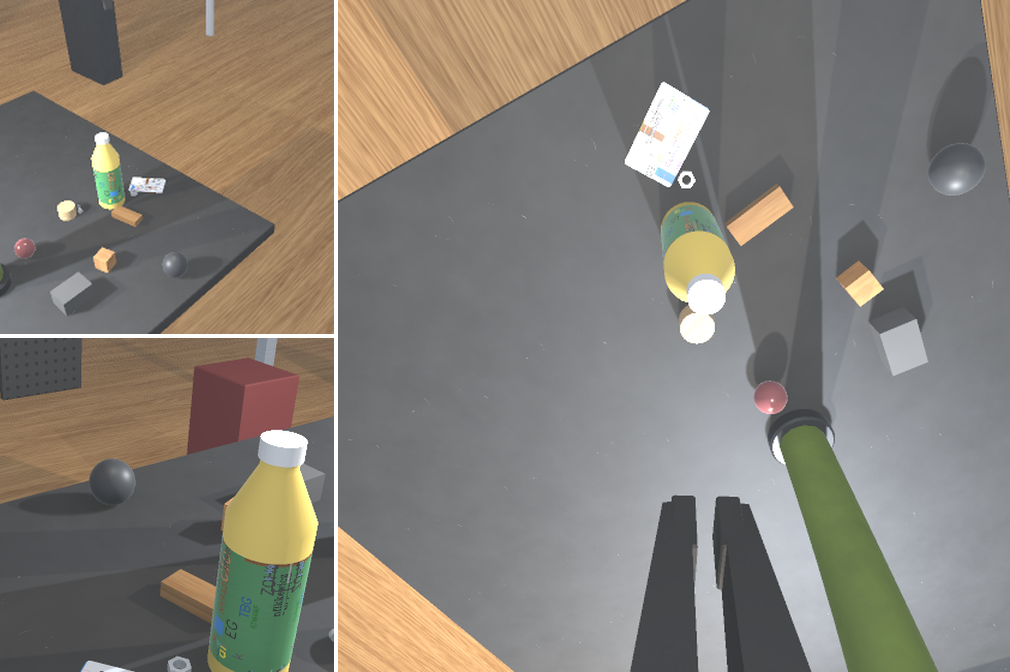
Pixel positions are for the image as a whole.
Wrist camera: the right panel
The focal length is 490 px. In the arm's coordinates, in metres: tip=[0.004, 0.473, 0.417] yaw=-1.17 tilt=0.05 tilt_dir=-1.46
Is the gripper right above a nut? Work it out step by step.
Nut: pixel (686, 173)
Going straight down, the gripper lands at: (660, 178)
Gap right in the picture ≈ 0.027 m
Gap up in the picture ≈ 0.007 m
Picture right, in the arm's axes = (cos(yaw), sin(yaw)) = (cos(-1.17), sin(-1.17)) = (0.390, -0.921)
Picture up, in the arm's axes = (-sin(yaw), cos(yaw)) = (0.921, 0.390)
Move = gap right * picture right + gap up * picture up = 0.027 * (0.390, -0.921) + 0.007 * (0.921, 0.390) = (0.017, -0.022) m
New position = tip + move = (0.004, 0.473) + (0.017, -0.022) = (0.021, 0.451) m
Length of the move = sqrt(0.017^2 + (-0.022)^2) = 0.028 m
Lined up (within 0.02 m)? 0.028 >= 0.02, so no
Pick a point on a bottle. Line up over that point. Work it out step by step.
Bottle: pixel (695, 257)
Going straight down, the gripper lands at: (660, 178)
Gap right in the picture ≈ 0.026 m
Gap up in the picture ≈ -0.035 m
Picture right, in the arm's axes = (cos(yaw), sin(yaw)) = (cos(-1.17), sin(-1.17)) = (0.390, -0.921)
Picture up, in the arm's axes = (-sin(yaw), cos(yaw)) = (0.921, 0.390)
Move = gap right * picture right + gap up * picture up = 0.026 * (0.390, -0.921) + (-0.035) * (0.921, 0.390) = (-0.022, -0.038) m
New position = tip + move = (0.004, 0.473) + (-0.022, -0.038) = (-0.018, 0.435) m
Length of the move = sqrt((-0.022)^2 + (-0.038)^2) = 0.044 m
Lined up already (within 0.02 m)? 0.044 >= 0.02, so no
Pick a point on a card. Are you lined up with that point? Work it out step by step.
Card: pixel (666, 135)
Going straight down, the gripper lands at: (660, 178)
Gap right in the picture ≈ 0.005 m
Gap up in the picture ≈ 0.042 m
Picture right, in the arm's axes = (cos(yaw), sin(yaw)) = (cos(-1.17), sin(-1.17)) = (0.390, -0.921)
Picture up, in the arm's axes = (-sin(yaw), cos(yaw)) = (0.921, 0.390)
Move = gap right * picture right + gap up * picture up = 0.005 * (0.390, -0.921) + 0.042 * (0.921, 0.390) = (0.041, 0.012) m
New position = tip + move = (0.004, 0.473) + (0.041, 0.012) = (0.045, 0.485) m
Length of the move = sqrt(0.041^2 + 0.012^2) = 0.043 m
Lined up (within 0.02 m)? 0.043 >= 0.02, so no
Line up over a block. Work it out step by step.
Block: pixel (759, 215)
Going straight down, the gripper lands at: (660, 178)
Gap right in the picture ≈ 0.105 m
Gap up in the picture ≈ -0.034 m
Picture right, in the arm's axes = (cos(yaw), sin(yaw)) = (cos(-1.17), sin(-1.17)) = (0.390, -0.921)
Picture up, in the arm's axes = (-sin(yaw), cos(yaw)) = (0.921, 0.390)
Move = gap right * picture right + gap up * picture up = 0.105 * (0.390, -0.921) + (-0.034) * (0.921, 0.390) = (0.010, -0.110) m
New position = tip + move = (0.004, 0.473) + (0.010, -0.110) = (0.014, 0.363) m
Length of the move = sqrt(0.010^2 + (-0.110)^2) = 0.110 m
Lined up already (within 0.02 m)? 0.110 >= 0.02, so no
